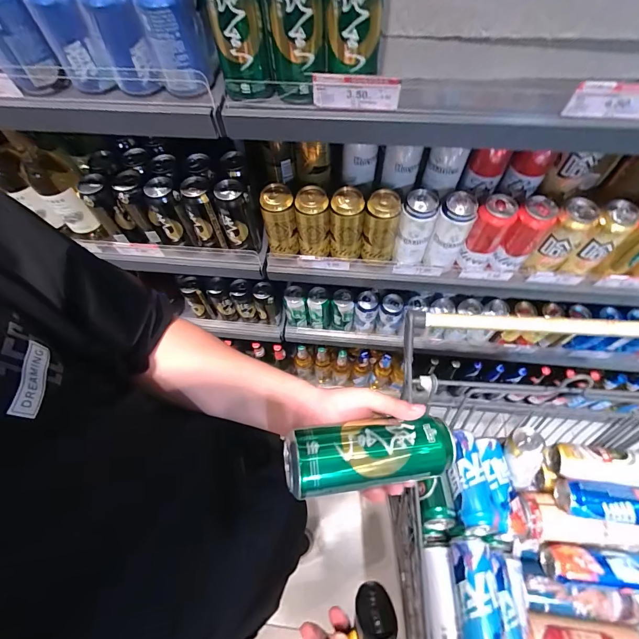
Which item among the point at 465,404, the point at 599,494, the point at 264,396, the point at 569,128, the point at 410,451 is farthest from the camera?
the point at 465,404

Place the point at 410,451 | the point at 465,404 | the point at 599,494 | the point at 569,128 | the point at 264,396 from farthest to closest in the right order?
the point at 465,404
the point at 599,494
the point at 569,128
the point at 264,396
the point at 410,451

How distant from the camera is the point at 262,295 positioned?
3.145 feet

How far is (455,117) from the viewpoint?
16.96 inches

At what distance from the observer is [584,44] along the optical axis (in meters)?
0.412

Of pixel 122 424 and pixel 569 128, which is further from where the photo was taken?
pixel 569 128

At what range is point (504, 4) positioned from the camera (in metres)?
0.393

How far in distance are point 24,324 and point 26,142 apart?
1.990 ft

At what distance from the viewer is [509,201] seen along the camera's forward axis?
61.8 cm

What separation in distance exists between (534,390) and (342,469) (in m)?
1.227

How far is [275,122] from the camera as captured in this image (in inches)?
17.89

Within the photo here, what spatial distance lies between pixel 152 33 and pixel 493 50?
16.06 inches

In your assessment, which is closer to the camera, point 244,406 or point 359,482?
point 359,482

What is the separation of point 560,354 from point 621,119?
0.774 meters

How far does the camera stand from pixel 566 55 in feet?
1.354

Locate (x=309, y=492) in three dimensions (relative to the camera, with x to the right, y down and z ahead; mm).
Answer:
(-9, 160, 322)

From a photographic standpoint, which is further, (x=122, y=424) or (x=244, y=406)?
(x=244, y=406)

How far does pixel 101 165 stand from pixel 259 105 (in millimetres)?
444

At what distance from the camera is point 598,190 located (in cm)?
69.9

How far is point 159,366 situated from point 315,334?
70.7 centimetres

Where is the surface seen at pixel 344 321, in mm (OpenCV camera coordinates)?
(71, 5, 995)

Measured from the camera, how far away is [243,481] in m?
0.350

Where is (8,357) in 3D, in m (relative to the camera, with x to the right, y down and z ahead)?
(-0.179, 0.022, 0.199)
